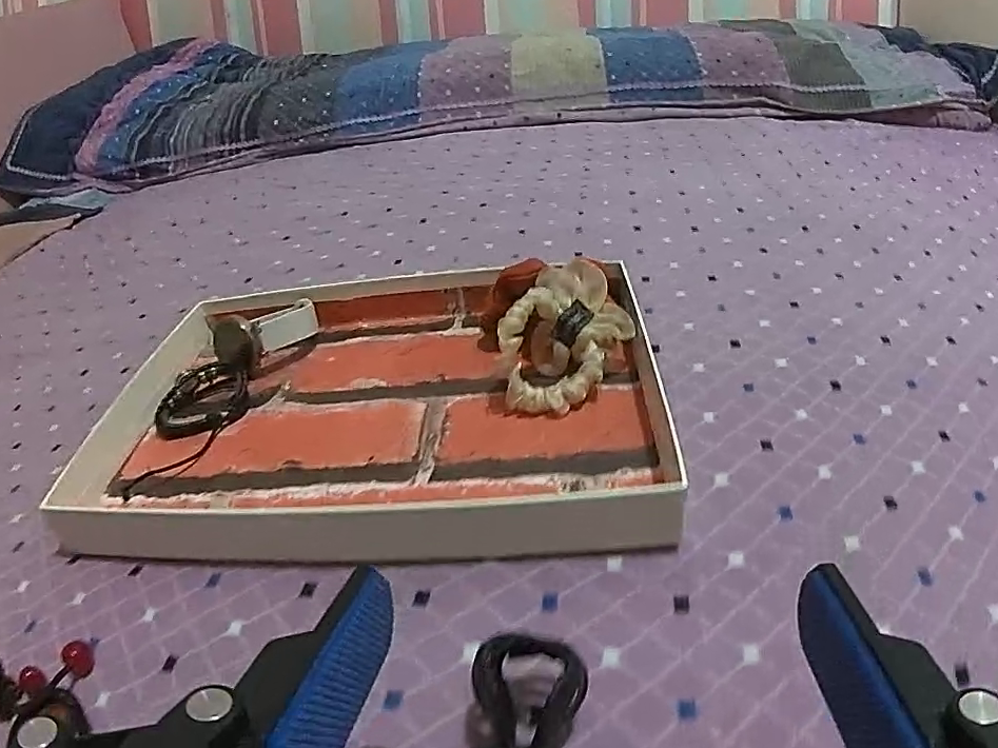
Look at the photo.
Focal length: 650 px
how wide the cream scrunchie is, in cm? Tell me briefly.
The breadth of the cream scrunchie is about 6.4 centimetres.
How far does the cream scrunchie lie from the point of view of this shot, in cm? Tell me briefly.
The cream scrunchie appears at a camera distance of 38.3 centimetres.
